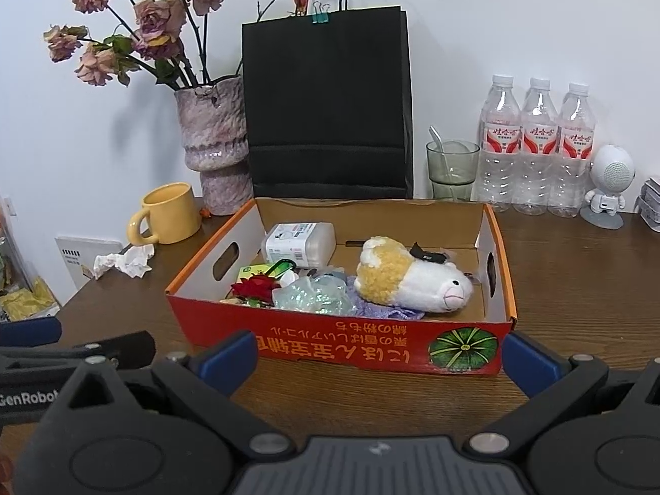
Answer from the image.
Question: Okay, the crumpled white tissue versus the open red cardboard box: which one's closer to the camera? Answer in a sentence.
Answer: The open red cardboard box is closer.

Question: Which is the closer of the two, the yellow mug or the white wipes pack? Tell me briefly.
Answer: Looks like the white wipes pack.

Question: longest dimension the white wipes pack
Report lengths in mm. Tell me briefly.
Answer: Roughly 94 mm at its longest.

